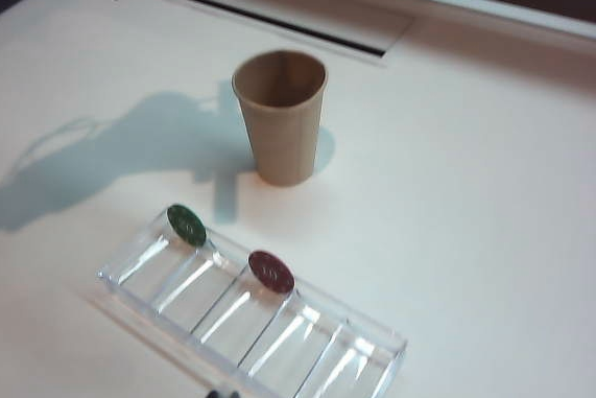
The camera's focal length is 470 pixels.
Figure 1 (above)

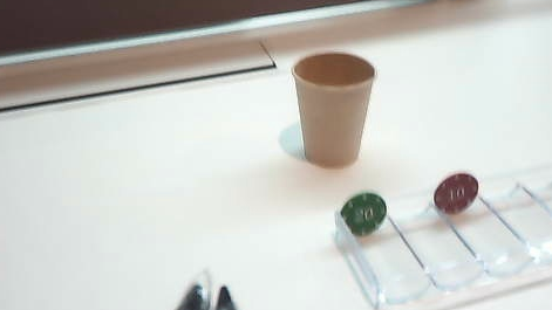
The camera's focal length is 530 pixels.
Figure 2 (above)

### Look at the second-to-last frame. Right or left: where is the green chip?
left

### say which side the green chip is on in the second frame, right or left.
right

